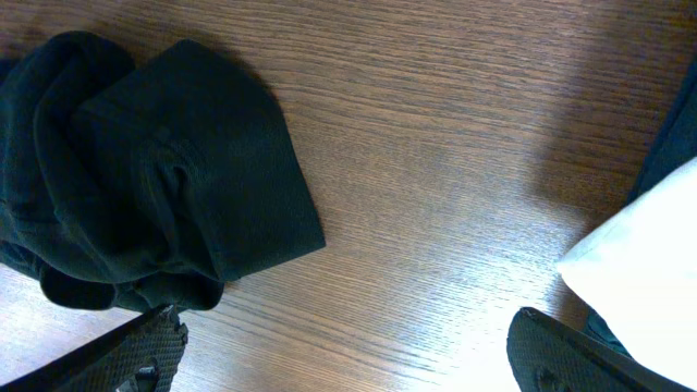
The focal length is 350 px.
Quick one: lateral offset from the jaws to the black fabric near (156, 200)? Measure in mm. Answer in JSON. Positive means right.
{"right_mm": -111}
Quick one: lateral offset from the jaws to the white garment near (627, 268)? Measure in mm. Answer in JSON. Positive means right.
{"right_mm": 116}
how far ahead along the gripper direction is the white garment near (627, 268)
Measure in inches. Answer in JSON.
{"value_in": 1.9}
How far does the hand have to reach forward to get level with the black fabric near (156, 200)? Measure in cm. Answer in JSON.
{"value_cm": 11.2}
